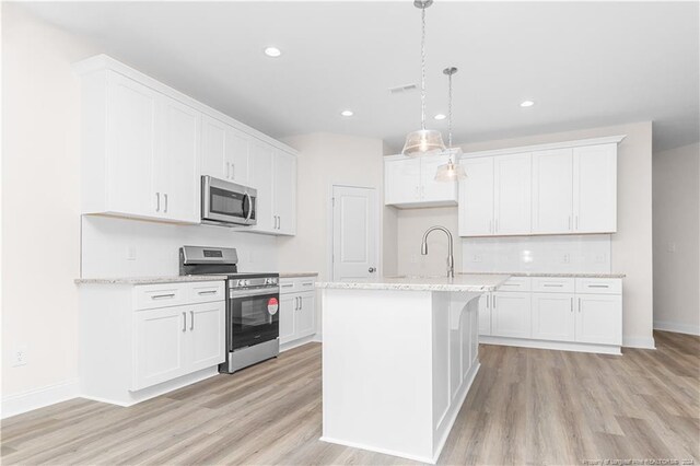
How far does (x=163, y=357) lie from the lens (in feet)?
9.94

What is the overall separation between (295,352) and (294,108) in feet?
8.72

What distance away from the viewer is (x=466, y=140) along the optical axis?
5648 mm

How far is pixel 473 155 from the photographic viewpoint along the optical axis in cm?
536

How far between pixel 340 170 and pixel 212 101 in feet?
5.95

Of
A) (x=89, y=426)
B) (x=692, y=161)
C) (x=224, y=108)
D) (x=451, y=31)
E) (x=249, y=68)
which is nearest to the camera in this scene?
(x=89, y=426)

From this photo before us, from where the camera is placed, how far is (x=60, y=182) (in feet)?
9.67

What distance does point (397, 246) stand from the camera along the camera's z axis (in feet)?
20.1

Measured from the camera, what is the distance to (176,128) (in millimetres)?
3541

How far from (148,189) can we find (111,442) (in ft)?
6.00

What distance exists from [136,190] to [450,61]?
8.93ft

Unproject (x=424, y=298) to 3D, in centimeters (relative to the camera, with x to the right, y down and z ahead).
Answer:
(38, 33, 211)

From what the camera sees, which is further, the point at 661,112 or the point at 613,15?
the point at 661,112

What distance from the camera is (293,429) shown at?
97.7 inches

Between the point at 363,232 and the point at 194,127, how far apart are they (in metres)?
2.57

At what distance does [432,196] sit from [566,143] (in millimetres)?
1677

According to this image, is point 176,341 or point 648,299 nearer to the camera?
point 176,341

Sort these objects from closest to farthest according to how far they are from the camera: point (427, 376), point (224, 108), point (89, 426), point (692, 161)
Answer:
point (427, 376)
point (89, 426)
point (224, 108)
point (692, 161)

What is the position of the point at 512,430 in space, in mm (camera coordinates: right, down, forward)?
(971, 1180, 2463)

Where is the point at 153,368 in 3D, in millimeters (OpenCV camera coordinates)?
(-1404, 966, 2947)

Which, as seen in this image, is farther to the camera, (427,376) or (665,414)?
(665,414)

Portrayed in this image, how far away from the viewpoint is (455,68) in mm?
3537

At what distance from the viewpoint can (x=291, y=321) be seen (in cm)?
464
